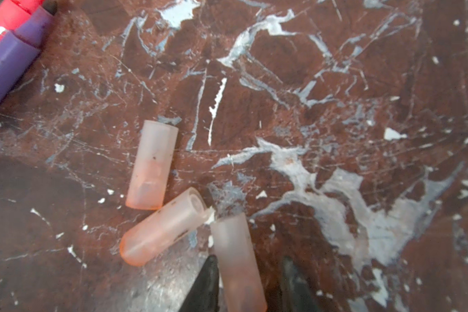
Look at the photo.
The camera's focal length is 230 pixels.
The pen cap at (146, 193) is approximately 0.017 meters in width.
